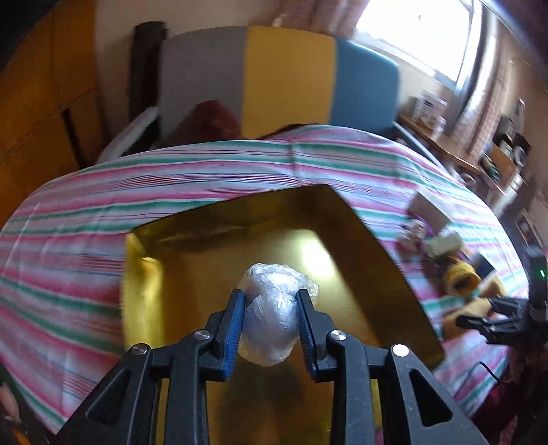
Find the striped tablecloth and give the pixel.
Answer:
[86,205]

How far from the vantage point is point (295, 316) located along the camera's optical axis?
10.1 cm

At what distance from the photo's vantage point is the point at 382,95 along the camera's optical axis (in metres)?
0.714

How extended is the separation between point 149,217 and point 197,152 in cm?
18.4

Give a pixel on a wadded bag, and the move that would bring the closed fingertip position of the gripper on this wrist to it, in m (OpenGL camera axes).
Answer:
[271,315], offset (0.001, -0.002, 0.034)

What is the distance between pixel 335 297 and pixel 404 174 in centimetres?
38.5

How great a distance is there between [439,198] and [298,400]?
0.567 meters

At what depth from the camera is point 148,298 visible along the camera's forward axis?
20.8cm

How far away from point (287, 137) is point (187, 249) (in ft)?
1.201

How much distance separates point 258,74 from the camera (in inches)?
25.80

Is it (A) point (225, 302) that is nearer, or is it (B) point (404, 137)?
(A) point (225, 302)

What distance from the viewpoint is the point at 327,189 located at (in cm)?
27.6

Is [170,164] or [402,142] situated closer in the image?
[170,164]

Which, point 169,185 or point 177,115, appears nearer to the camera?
point 169,185

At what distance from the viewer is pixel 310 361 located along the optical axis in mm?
68

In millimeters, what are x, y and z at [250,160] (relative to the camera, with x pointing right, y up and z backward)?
(-36, 153, -388)

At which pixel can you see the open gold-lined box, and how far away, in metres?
[206,274], 0.237 metres

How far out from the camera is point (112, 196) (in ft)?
1.022

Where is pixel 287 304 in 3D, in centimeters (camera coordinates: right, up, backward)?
(0.9, -3.3, -10.3)

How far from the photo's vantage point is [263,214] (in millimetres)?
281
